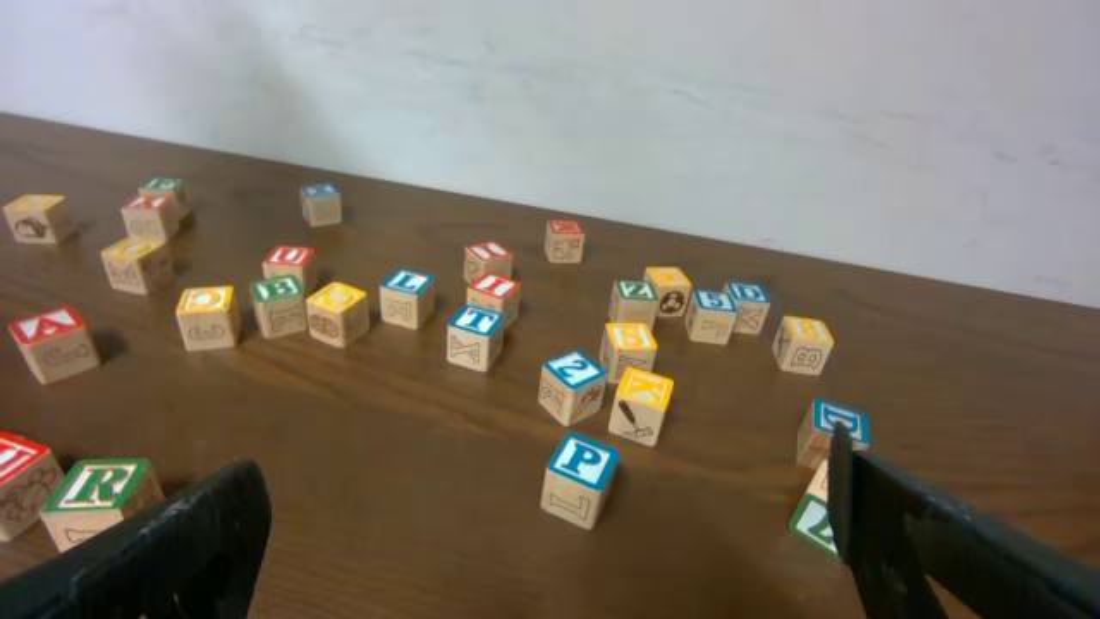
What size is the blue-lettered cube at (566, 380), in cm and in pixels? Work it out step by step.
Real size ≈ 4.4 cm
Opposite edges: (547, 361), (597, 411)
Size in the image = √((597 − 547)² + (411 − 361)²) = 71 px
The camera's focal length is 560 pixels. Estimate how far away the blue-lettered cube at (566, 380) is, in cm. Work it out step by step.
Depth = focal length × real size ÷ size in the image = 560 × 4.4 ÷ 71 = 34.7 cm
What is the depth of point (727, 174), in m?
0.570
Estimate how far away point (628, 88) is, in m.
0.548
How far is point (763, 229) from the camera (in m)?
0.590
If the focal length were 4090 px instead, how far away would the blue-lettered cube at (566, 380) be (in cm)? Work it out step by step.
Depth = focal length × real size ÷ size in the image = 4090 × 4.4 ÷ 71 = 253.5 cm
